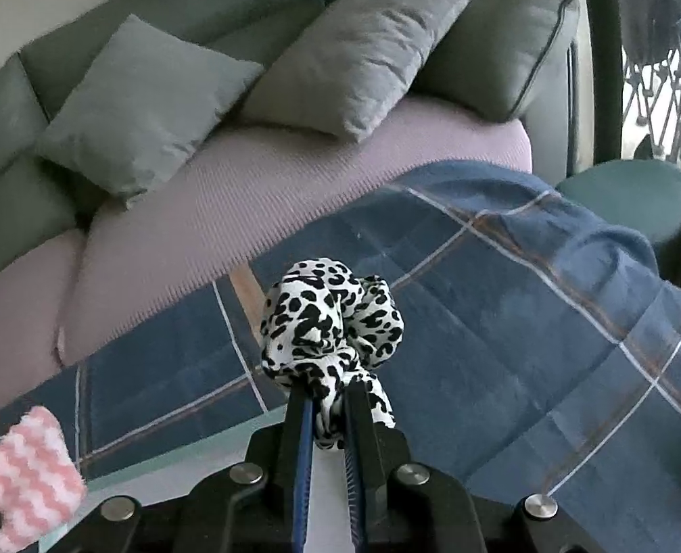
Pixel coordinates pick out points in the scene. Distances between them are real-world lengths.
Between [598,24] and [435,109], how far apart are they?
0.65 meters

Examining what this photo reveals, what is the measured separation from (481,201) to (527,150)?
297 mm

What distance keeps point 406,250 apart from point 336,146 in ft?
0.93

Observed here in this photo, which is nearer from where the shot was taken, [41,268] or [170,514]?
[170,514]

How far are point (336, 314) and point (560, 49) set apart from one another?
677 millimetres

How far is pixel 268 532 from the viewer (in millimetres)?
63

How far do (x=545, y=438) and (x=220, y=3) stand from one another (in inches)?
43.05

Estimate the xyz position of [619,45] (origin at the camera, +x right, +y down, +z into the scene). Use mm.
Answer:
(726, -594, 769)

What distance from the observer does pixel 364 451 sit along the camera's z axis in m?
0.08

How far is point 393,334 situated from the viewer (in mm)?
145

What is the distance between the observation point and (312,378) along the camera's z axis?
11.2cm

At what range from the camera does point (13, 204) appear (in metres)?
0.78

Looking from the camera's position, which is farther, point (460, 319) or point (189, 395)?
point (189, 395)

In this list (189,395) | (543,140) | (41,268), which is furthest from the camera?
(41,268)

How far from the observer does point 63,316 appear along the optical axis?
1.886 ft

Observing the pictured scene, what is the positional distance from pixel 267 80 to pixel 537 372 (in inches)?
27.18

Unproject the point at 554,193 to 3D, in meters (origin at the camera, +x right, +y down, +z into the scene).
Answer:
(0.216, -0.084, 0.374)

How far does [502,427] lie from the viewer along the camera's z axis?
24.0 centimetres

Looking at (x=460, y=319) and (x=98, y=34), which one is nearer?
(x=460, y=319)

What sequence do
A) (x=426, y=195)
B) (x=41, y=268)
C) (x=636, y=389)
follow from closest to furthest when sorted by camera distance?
1. (x=636, y=389)
2. (x=426, y=195)
3. (x=41, y=268)

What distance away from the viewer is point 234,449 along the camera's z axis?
0.27m

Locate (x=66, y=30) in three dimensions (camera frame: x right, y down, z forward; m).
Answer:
(-0.715, -0.662, 0.780)

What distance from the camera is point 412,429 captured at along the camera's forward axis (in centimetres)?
26.1
